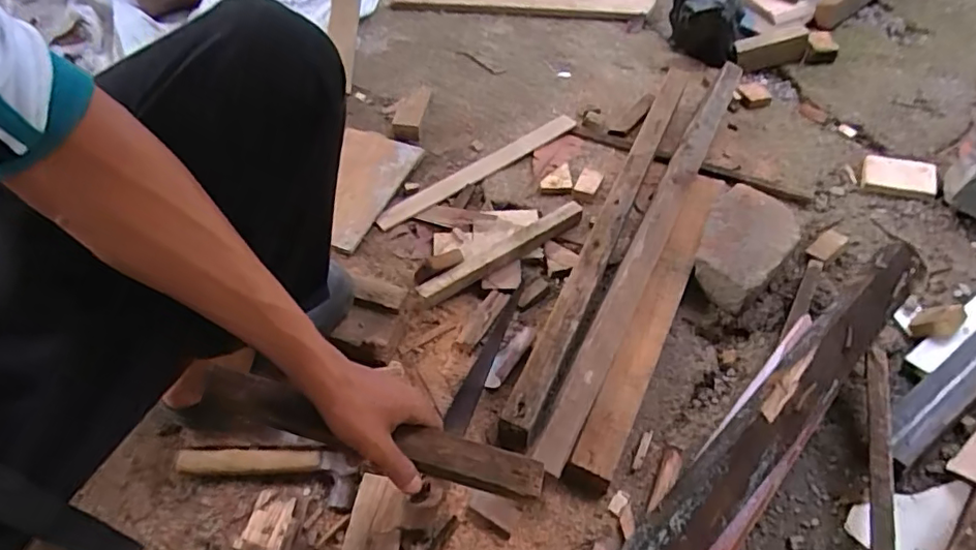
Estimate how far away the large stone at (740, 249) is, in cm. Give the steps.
Edge pixels: (782, 202), (709, 300)
Physical size ≈ 19.0 cm
Apparent size = √((782 - 709)² + (300 - 202)²) = 122 px
Focal length ≈ 590 px
Depth = focal length · physical size / apparent size = 590 · 19.0 / 122 = 91.9 cm
